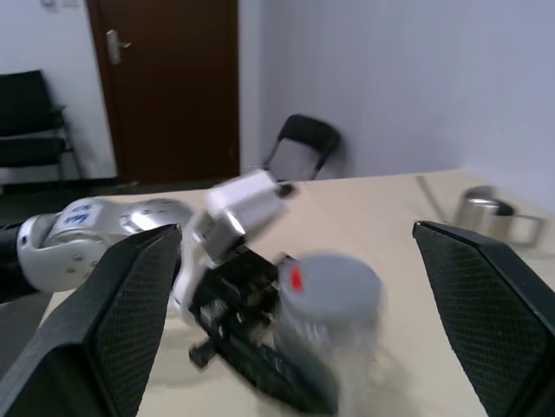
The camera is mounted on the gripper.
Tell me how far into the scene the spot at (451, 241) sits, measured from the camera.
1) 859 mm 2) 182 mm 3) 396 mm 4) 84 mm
4)
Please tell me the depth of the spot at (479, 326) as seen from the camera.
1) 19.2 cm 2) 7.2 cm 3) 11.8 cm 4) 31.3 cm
2)
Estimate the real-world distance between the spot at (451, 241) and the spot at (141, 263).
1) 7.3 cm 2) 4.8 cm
1)
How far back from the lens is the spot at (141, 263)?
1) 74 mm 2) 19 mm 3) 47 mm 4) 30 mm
1)
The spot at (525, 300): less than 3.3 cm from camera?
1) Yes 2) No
2)
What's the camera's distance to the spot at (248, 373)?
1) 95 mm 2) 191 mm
2)
